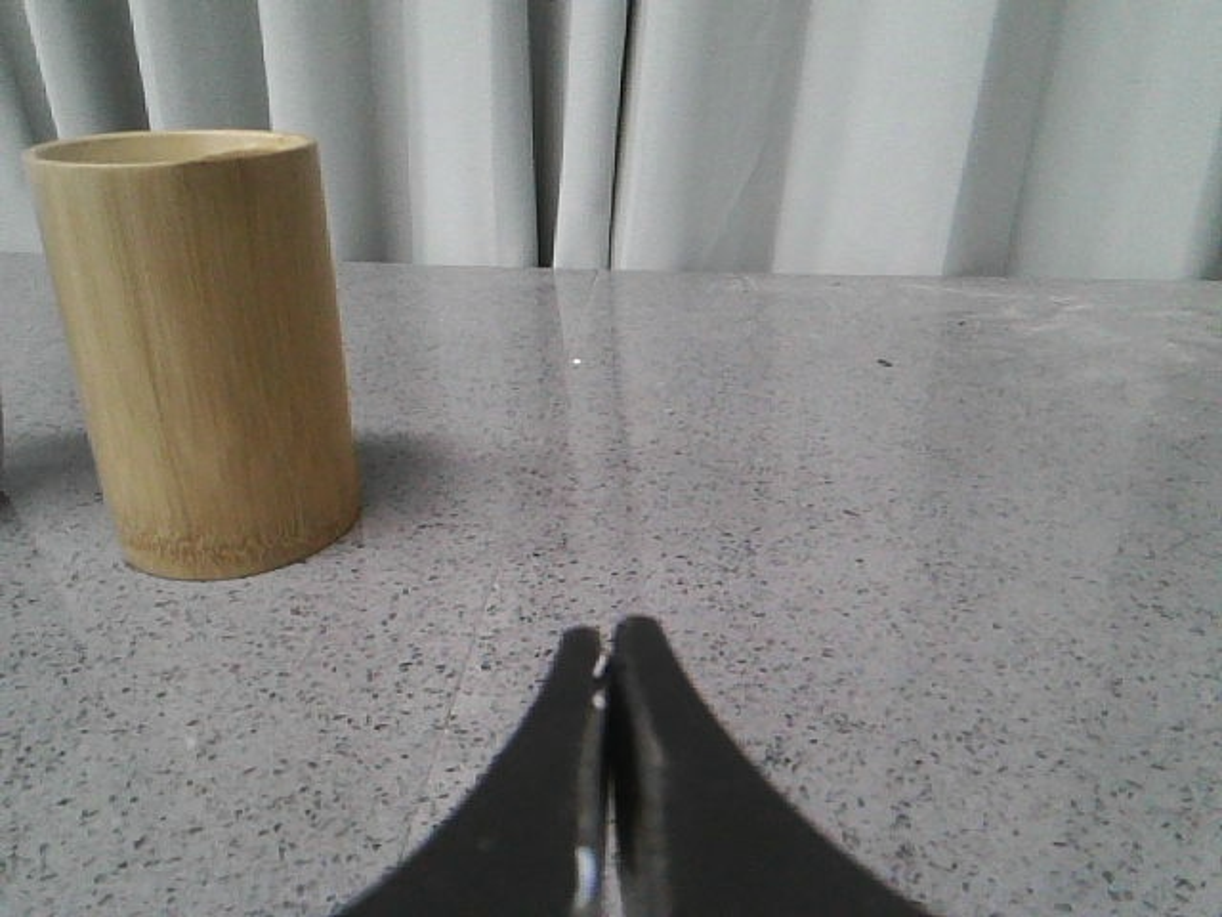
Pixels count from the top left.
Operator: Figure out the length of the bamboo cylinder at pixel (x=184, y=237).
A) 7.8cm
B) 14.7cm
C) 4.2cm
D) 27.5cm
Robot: B
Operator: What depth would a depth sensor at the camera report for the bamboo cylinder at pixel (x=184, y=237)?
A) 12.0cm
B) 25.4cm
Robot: B
